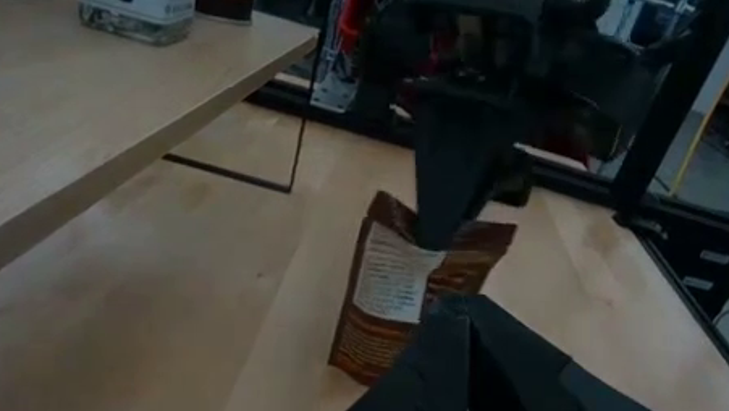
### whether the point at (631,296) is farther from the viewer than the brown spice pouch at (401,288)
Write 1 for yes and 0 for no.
1

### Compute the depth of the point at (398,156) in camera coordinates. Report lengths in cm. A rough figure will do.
66

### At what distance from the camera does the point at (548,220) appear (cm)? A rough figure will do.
60

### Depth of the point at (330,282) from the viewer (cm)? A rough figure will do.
39

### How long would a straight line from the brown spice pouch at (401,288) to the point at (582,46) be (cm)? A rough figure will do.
16

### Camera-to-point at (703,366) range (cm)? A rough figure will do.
40

